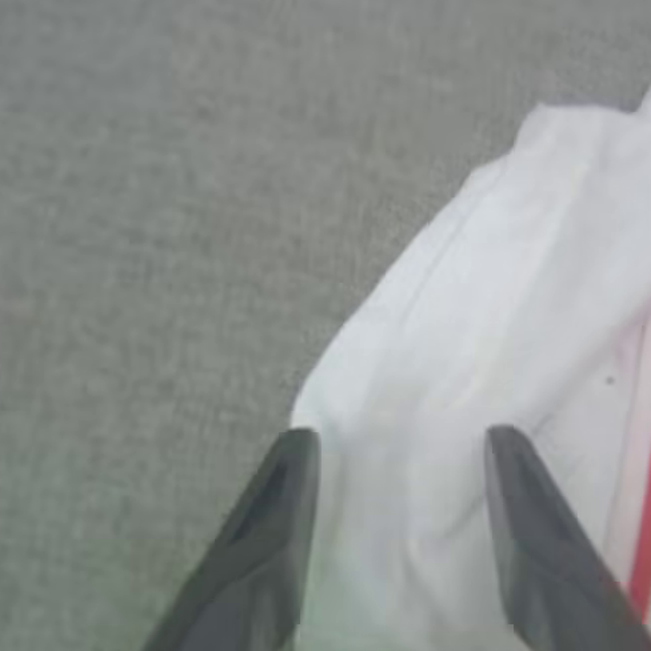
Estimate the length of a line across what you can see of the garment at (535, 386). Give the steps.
True size ≈ 5.5 cm
Opposite edges: (373, 292), (623, 438)
Size in pixels = √((623 − 373)² + (438 − 292)²) = 290 px
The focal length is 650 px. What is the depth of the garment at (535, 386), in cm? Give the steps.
Depth = focal length × true size ÷ size in pixels = 650 × 5.5 ÷ 290 = 12.3 cm
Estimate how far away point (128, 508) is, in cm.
11.4
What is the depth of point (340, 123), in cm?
14.3
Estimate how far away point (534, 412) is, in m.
0.116
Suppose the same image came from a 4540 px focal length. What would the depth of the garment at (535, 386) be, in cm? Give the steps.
Depth = focal length × true size ÷ size in pixels = 4540 × 5.5 ÷ 290 = 86.1 cm
